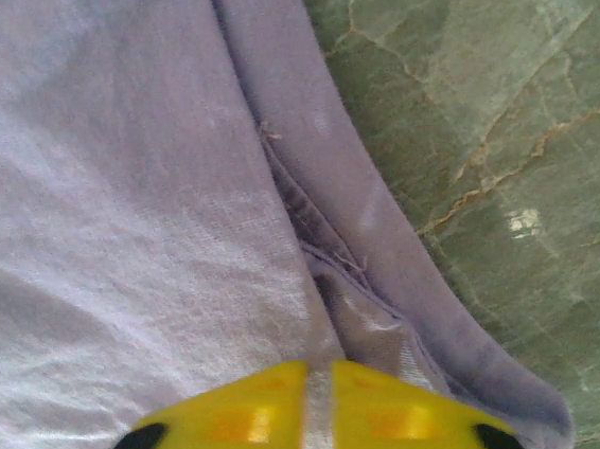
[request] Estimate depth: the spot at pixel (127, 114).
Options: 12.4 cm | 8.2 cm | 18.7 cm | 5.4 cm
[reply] 8.2 cm
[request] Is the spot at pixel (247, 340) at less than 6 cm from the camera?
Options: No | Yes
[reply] No
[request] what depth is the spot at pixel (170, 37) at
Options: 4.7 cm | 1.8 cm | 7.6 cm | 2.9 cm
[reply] 7.6 cm
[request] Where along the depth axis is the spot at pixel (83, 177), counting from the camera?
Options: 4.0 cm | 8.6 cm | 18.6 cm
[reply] 8.6 cm
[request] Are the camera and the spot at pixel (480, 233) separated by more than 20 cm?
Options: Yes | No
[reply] No
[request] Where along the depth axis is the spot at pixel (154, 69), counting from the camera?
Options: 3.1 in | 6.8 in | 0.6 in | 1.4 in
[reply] 3.1 in
